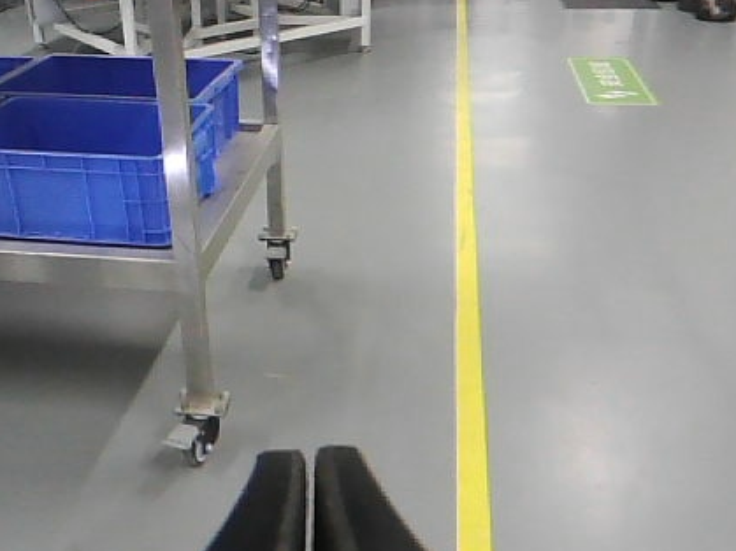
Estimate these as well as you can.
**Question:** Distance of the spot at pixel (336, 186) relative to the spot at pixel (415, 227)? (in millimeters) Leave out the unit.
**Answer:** 374

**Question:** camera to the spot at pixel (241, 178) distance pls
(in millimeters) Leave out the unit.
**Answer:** 1736

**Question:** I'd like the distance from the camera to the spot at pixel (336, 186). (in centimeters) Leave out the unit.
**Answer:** 270.7

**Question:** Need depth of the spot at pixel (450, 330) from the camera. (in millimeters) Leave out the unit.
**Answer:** 1946

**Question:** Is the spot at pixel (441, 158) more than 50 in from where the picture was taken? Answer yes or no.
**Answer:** yes

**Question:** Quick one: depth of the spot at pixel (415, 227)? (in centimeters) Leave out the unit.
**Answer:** 244.8

